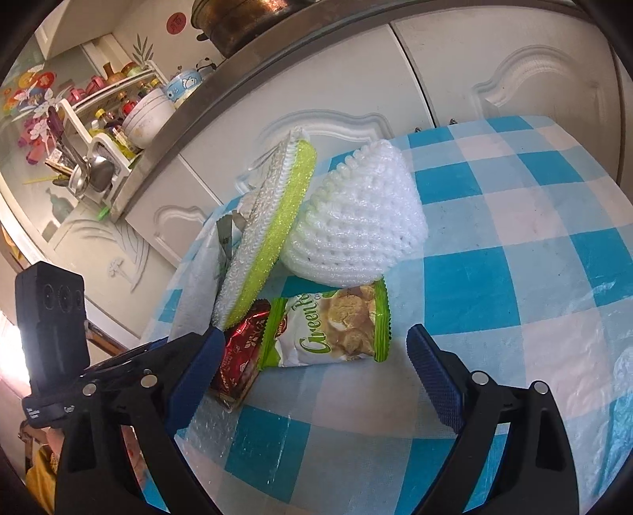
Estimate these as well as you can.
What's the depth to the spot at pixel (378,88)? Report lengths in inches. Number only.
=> 9.8
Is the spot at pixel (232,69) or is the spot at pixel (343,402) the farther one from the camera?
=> spot at pixel (232,69)
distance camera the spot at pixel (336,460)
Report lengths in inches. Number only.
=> 3.8
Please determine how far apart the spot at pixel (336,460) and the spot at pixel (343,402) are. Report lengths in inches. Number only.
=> 1.4
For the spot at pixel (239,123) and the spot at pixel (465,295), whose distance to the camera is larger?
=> spot at pixel (239,123)
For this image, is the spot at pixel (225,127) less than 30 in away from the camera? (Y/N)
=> Y
